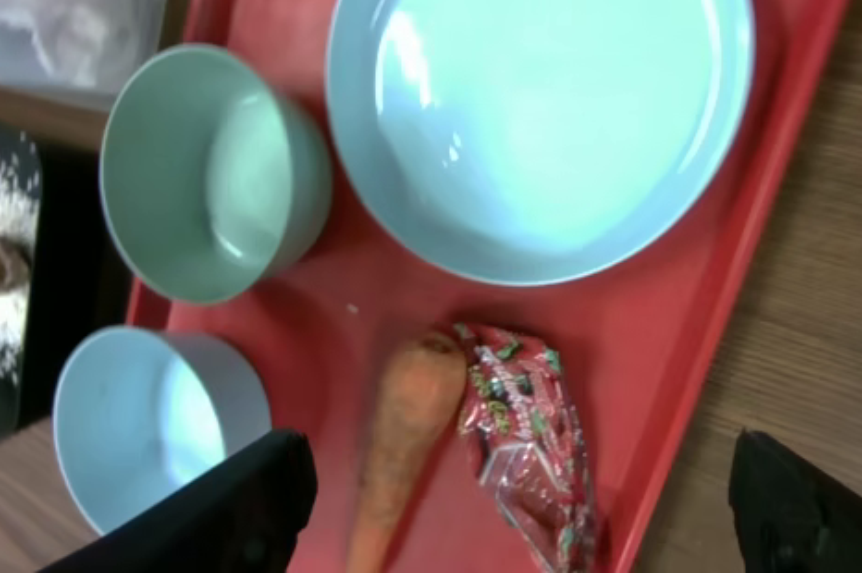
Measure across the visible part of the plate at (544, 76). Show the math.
Physical size ≈ 18.5 cm
Opposite edges: (326, 97), (748, 97)
Apparent size = 748 - 326 = 422 px
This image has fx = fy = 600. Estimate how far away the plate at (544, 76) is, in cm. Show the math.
Distance = focal length * physical size / apparent size = 600 * 18.5 / 422 = 26.3 cm
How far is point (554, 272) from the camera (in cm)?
25.3
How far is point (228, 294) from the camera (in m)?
0.276
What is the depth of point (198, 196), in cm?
32.8
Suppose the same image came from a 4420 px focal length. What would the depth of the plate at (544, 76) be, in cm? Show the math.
Distance = focal length * physical size / apparent size = 4420 * 18.5 / 422 = 193.8 cm
